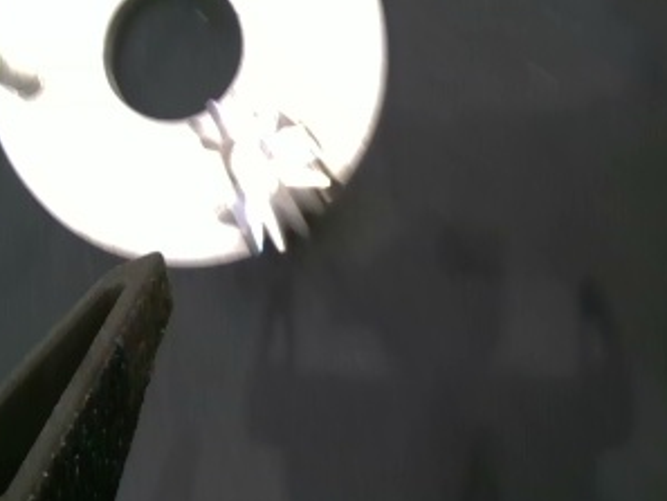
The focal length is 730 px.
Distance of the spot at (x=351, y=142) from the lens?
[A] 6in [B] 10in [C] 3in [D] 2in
B
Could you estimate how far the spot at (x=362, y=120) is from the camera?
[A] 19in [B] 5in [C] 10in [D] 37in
C
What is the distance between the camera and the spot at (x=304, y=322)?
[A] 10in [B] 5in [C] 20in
A
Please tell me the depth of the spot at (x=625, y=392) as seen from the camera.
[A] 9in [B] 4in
A
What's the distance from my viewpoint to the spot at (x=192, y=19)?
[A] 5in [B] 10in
B
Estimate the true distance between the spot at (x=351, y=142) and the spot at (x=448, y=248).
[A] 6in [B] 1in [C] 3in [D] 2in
D
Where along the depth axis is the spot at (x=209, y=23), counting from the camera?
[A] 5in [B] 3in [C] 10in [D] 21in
C
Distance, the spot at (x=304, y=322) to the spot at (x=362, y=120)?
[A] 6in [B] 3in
B
